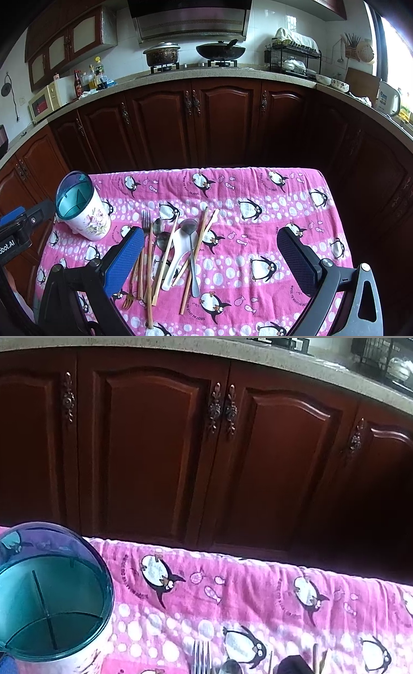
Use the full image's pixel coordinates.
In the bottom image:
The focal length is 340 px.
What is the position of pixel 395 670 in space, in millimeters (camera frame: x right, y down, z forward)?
(273, 205, 373)

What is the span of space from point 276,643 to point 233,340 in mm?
754

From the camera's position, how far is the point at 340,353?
1.371m

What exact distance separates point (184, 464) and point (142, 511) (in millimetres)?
218

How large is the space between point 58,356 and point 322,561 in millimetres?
1134

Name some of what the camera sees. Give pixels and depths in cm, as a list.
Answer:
- white floral utensil holder [53,629]: 24.9 cm

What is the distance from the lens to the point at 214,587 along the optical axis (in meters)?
0.396

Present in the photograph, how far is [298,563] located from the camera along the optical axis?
4.100ft

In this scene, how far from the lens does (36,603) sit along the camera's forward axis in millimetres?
279

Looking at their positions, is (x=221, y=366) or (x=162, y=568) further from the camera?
(x=221, y=366)

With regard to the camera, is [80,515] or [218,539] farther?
[218,539]

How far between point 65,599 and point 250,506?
33.96 inches

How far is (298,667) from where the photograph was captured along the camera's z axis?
0.103m

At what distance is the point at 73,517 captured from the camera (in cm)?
107.1

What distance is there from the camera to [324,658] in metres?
0.374

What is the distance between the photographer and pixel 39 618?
0.896 feet

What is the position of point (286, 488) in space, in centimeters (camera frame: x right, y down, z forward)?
(25.9, -6.2, 107.2)

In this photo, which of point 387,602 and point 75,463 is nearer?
point 387,602
